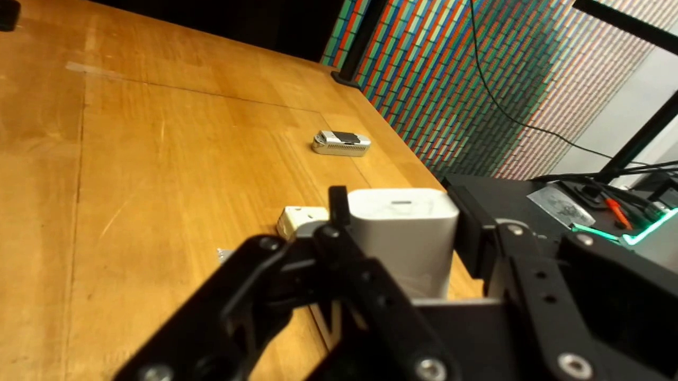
Check whether the distance from the camera to point (497, 30) is below 210 cm.
yep
Is point (53, 311) less than 10 cm from the camera?
nope
i need the depth for point (582, 107)
(Unit: cm) Number only.
157.5
In this picture, how far from the camera is point (44, 298)? (Unit: cm) Number only.
23.2
Tell me the distance between the camera and point (629, 17). (Unit: cm) Number only.
72.8
